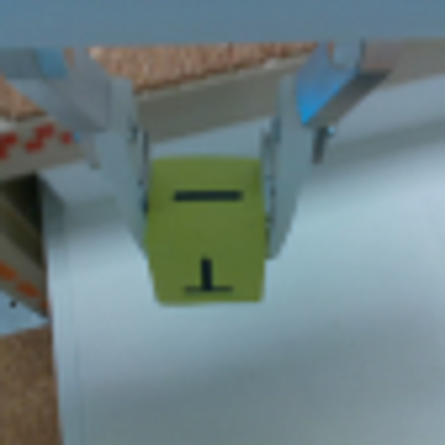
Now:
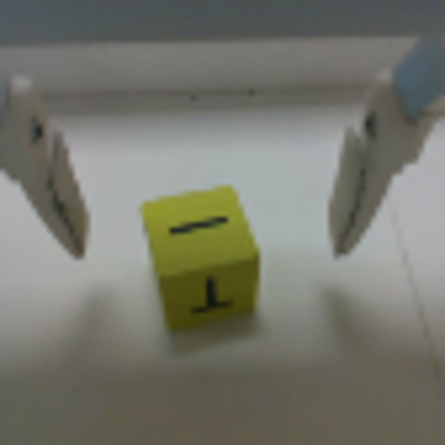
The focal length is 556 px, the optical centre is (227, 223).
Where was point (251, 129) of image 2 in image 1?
[308, 201]
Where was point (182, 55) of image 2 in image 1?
[239, 149]
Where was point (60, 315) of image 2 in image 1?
[213, 406]
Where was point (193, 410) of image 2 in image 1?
out of view
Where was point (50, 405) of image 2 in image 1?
out of view
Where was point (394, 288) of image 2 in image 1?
out of view
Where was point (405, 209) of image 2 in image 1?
out of view
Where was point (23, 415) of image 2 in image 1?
out of view
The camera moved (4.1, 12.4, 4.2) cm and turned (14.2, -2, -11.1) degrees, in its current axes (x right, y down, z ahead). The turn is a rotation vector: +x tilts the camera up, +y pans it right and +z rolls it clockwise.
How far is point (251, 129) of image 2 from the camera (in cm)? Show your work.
Match in image 1: (308, 201)
Lens distortion: small
With the camera's turn undone = (308, 201) rotated by (-14.2, 2, 11.1) degrees = (319, 359)
Disparity in y = 359 − 129 = 230 px
Pixels from centre = 359 − 223 = 136 px
Depth = (focal length × move down − pixels from centre × move ahead) / disparity = (556 × 12.4 − 136 × 4.2) / 230 = (6894.4 − 571.2) / 230 = 6323.2 / 230 = 27.5 cm
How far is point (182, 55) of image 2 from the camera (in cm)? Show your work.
Match in image 1: (239, 149)
Lens distortion: small
With the camera's turn undone = (239, 149) rotated by (-14.2, 2, 11.1) degrees = (259, 292)
Disparity in y = 292 − 55 = 237 px
Pixels from centre = 292 − 223 = 69 px
Depth = (focal length × move down − pixels from centre × move ahead) / disparity = (556 × 12.4 − 69 × 4.2) / 237 = (6894.4 − 289.8) / 237 = 6604.6 / 237 = 27.9 cm
